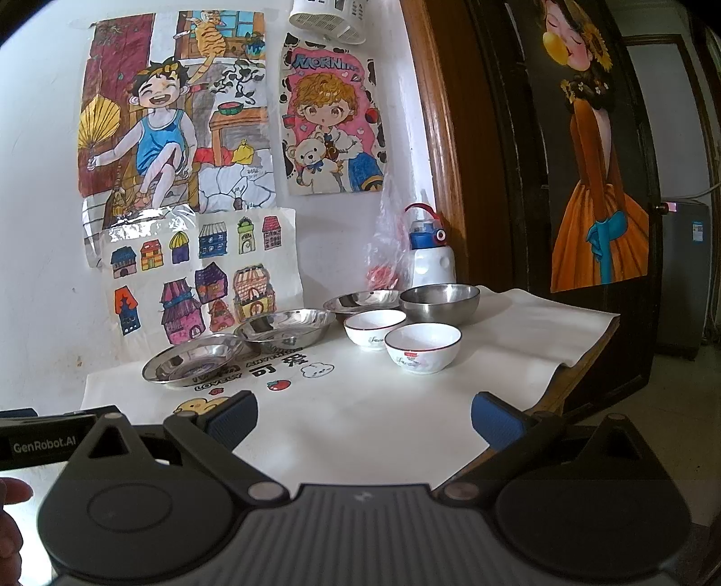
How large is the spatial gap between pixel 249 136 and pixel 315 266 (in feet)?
0.99

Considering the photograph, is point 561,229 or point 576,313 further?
point 561,229

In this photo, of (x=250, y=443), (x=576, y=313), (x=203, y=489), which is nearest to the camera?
(x=203, y=489)

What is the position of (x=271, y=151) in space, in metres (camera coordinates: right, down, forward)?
(-0.183, -0.317, 0.584)

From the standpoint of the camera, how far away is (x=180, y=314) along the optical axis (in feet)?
1.75

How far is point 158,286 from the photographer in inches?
19.78

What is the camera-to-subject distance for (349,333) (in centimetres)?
44.8

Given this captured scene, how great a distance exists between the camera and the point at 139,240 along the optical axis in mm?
469

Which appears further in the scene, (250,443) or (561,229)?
(561,229)

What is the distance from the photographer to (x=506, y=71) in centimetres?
71.6

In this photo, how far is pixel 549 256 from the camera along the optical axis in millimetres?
876

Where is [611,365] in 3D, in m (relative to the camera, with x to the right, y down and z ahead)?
(0.985, 0.210, 1.052)

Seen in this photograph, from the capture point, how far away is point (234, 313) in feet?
1.95

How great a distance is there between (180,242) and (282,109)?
0.34 m

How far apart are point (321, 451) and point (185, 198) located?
493mm

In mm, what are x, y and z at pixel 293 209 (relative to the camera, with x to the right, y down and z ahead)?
(-137, -199, 612)

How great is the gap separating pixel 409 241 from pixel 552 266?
20.42 inches

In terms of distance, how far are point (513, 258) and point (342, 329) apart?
57.4cm

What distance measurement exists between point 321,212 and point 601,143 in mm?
984

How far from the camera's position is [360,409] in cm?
31.2

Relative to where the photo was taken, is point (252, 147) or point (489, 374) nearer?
point (489, 374)

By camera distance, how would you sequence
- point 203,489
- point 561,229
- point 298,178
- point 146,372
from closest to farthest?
point 203,489 < point 146,372 < point 298,178 < point 561,229

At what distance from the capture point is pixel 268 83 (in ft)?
1.79
